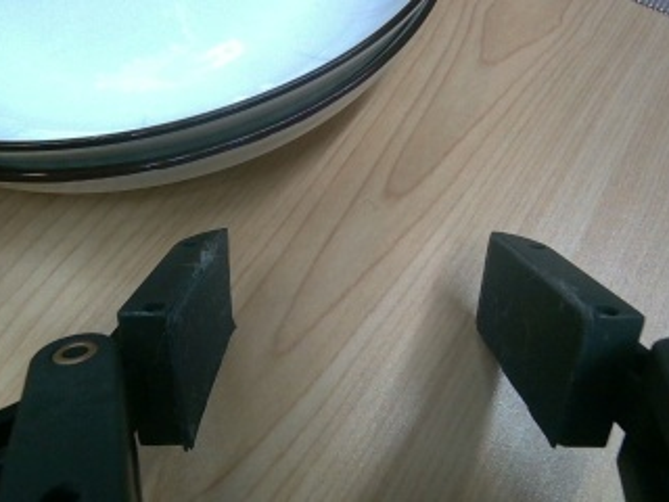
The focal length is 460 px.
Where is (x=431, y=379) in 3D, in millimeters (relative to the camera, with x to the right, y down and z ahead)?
(21, 29, 102)

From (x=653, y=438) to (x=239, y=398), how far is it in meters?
0.073

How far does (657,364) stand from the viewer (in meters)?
0.063

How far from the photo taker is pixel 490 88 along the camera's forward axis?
0.454 feet

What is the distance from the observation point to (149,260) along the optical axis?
111 millimetres

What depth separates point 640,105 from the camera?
0.138m

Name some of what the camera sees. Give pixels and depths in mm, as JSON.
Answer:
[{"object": "plate", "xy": [132, 95], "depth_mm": 118}]

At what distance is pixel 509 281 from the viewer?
0.085m

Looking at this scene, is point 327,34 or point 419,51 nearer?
point 327,34

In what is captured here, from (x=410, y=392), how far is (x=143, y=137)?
0.246 ft

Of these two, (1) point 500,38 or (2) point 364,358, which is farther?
(1) point 500,38

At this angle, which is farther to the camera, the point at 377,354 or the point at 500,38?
the point at 500,38

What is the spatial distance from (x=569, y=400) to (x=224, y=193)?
9.0 centimetres

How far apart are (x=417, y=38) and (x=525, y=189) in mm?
61

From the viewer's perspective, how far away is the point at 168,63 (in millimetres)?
124

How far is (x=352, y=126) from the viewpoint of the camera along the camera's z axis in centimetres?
13.0

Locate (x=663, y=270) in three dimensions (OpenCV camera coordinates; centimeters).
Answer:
(8.2, 0.5, 11.6)

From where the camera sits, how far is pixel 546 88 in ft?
0.458
